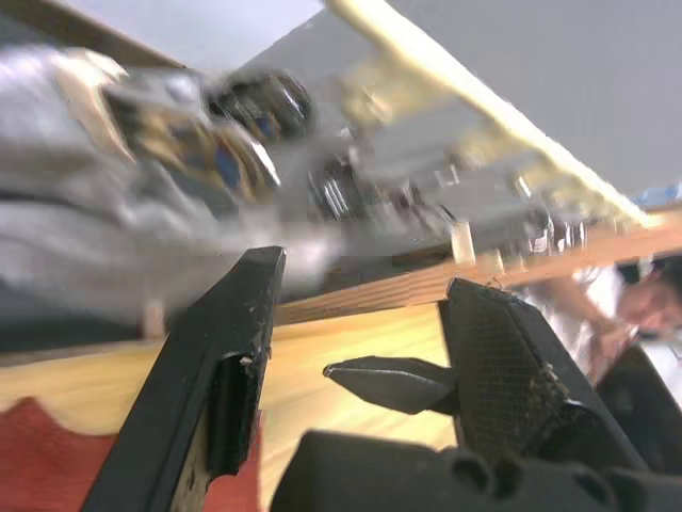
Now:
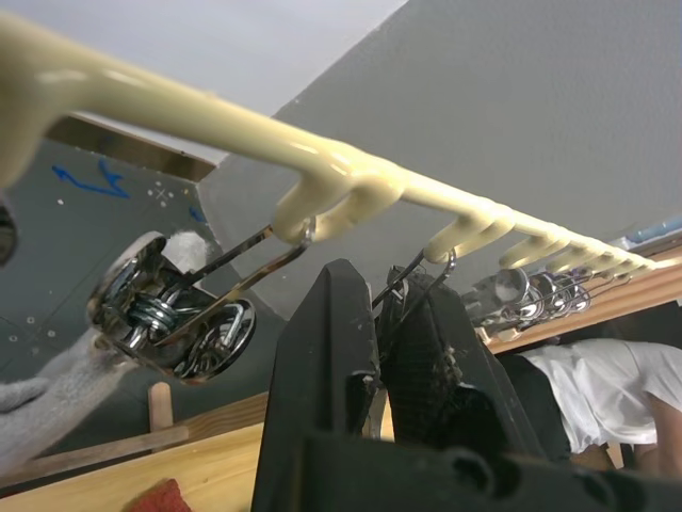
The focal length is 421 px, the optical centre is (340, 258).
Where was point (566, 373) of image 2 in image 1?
hidden
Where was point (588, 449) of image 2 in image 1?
hidden
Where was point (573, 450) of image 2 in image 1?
hidden
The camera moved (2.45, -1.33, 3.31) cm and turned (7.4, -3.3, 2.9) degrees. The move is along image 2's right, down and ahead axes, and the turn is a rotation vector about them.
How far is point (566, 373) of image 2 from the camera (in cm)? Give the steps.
Match in image 1: hidden, so can't triangulate
Depth: about 94.9 cm
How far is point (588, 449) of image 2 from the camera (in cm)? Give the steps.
Match in image 1: hidden, so can't triangulate
Depth: about 94.0 cm
